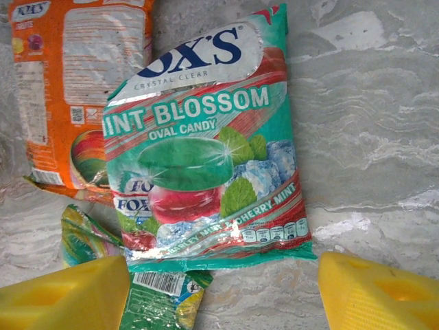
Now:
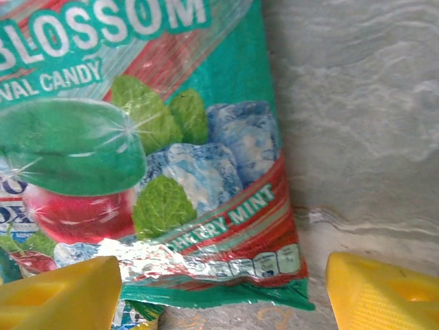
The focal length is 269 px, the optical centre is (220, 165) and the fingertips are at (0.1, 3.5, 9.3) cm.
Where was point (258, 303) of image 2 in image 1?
[282, 259]
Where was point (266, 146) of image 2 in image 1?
[291, 162]
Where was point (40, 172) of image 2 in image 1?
[165, 178]
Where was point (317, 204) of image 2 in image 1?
[315, 197]
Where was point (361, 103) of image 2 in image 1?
[335, 141]
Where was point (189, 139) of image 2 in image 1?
[257, 157]
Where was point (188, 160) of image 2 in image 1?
[255, 168]
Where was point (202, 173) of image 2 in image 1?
[262, 175]
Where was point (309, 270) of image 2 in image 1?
[312, 236]
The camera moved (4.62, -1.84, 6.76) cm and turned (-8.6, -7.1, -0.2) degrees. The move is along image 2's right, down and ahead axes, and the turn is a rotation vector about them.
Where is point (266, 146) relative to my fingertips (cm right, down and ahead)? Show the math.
In image 1: (291, 162)
Lens distortion: small
With the camera's turn undone = (291, 162) rotated by (8.6, 7.1, 0.2) degrees = (329, 121)
Parallax in x = 329 - 266 = 63 px
Pixels from centre = 329 - 220 = 109 px
Depth = (focal length × move right - pixels from centre × move ahead) / parallax = (269 × 4.62 - 109 × 6.76) / 63 = (1242.78 - 736.84) / 63 = 505.94 / 63 = 8.0 cm
Right of the camera = (x - centre x) × depth / focal length = (266 - 220) × 8.0 / 269 = 1.4 cm
Down from the camera = (y - centre y) × depth / focal length = (146 - 165) × 8.0 / 269 = -0.6 cm
Offset = (right, down, depth) - fingertips = (1.4, -0.6, 8.0) - (0.1, 3.5, 9.3) = (1.3, -4.1, -1.3) cm
If I closed now, would that point be between the fingertips? no
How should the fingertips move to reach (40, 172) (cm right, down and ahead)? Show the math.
In image 1: (165, 178)
Lens distortion: small
With the camera's turn undone = (165, 178) rotated by (8.6, 7.1, 0.2) degrees = (199, 137)
Parallax in x = 199 - 40 = 159 px
Pixels from centre = 199 - 220 = -21 px
Depth = (focal length × move right - pixels from centre × move ahead) / parallax = (269 × 4.62 - (-21) × 6.76) / 159 = (1242.78 - (-141.96)) / 159 = 1384.74 / 159 = 8.7 cm
Right of the camera = (x - centre x) × depth / focal length = (40 - 220) × 8.7 / 269 = -5.8 cm
Down from the camera = (y - centre y) × depth / focal length = (172 - 165) × 8.7 / 269 = 0.2 cm
Offset = (right, down, depth) - fingertips = (-5.8, 0.2, 8.7) - (0.1, 3.5, 9.3) = (-5.9, -3.3, -0.6) cm
If I closed now, would that point be between the fingertips? no
